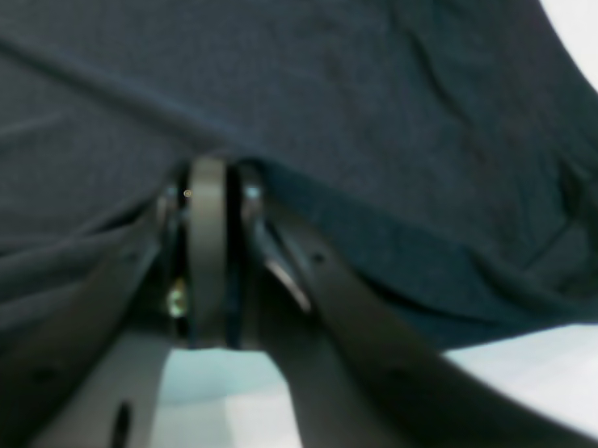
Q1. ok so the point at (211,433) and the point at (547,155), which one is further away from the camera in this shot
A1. the point at (547,155)

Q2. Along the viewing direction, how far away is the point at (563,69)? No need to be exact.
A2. around 22 cm

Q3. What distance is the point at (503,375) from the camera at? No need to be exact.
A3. around 17 cm

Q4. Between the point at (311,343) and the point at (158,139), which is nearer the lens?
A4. the point at (311,343)

